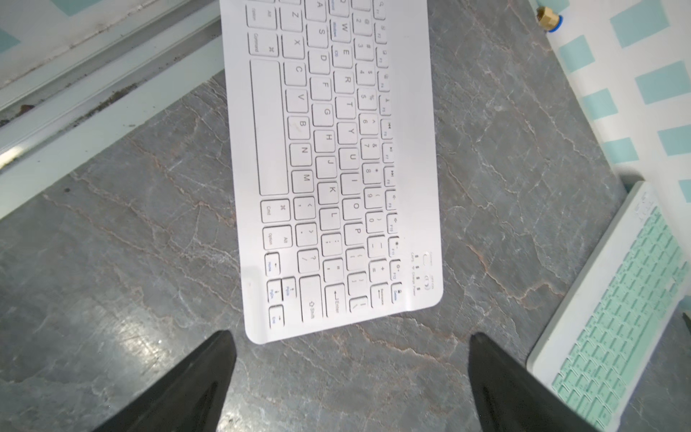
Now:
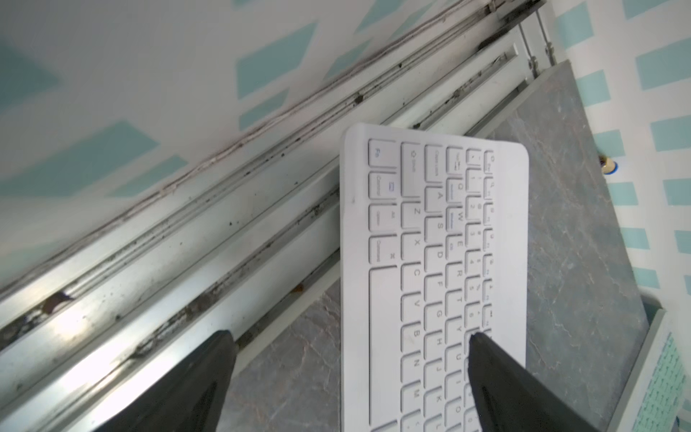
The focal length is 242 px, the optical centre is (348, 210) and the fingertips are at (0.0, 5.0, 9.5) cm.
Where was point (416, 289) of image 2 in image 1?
[300, 84]
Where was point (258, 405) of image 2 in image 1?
[156, 156]
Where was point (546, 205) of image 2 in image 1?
[459, 41]
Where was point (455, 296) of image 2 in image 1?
[345, 100]
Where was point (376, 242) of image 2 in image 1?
[253, 34]
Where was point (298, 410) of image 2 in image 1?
[192, 171]
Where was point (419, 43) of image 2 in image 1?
out of view
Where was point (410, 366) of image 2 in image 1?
[297, 151]
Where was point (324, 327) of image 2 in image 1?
[213, 106]
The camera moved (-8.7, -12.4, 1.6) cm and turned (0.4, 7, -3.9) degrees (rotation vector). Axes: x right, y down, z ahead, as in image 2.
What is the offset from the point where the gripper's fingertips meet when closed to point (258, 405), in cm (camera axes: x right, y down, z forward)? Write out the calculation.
Match in image 1: (156, 156)
Lens distortion: small
Without the rotation = (156, 156) rotated by (-0.4, -7, 3.9) degrees = (108, 136)
Disparity in y = 136 − 405 = -269 px
Pixels from centre = 136 − 210 = -74 px
Depth = (focal length × move down − pixels from centre × move ahead) ÷ disparity = (242 × (-12.4) − (-74) × 1.6) ÷ (-269) = (-3000.8 − (-118.4)) ÷ (-269) = -2882.4 ÷ (-269) = 10.7 cm
Right of the camera ≈ -4.0 cm
Down from the camera ≈ 8.1 cm
From the fingertips = (right, down, depth) − fingertips = (-4.0, 8.1, 10.7) − (0.0, 5.0, 9.5) = (-4.0, 3.1, 1.2) cm
Would closing now pinch that exact spot? no
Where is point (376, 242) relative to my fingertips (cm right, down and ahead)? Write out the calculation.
Match in image 1: (253, 34)
Lens distortion: small
Without the rotation = (253, 34) rotated by (-0.4, -7, 3.9) degrees = (231, 20)
Disparity in y = 20 − 242 = -222 px
Pixels from centre = 20 − 210 = -190 px
Depth = (focal length × move down − pixels from centre × move ahead) ÷ disparity = (242 × (-12.4) − (-190) × 1.6) ÷ (-222) = (-3000.8 − (-304)) ÷ (-222) = -2696.8 ÷ (-222) = 12.1 cm
Right of the camera = (x − centre x) × depth ÷ focal length = (376 − 348) × 12.1 ÷ 242 = 1.4 cm
Down from the camera = (y − centre y) × depth ÷ focal length = (242 − 210) × 12.1 ÷ 242 = 1.6 cm
From the fingertips = (right, down, depth) − fingertips = (1.4, 1.6, 12.1) − (0.0, 5.0, 9.5) = (1.4, -3.4, 2.6) cm
Would closing now pinch that exact spot? no
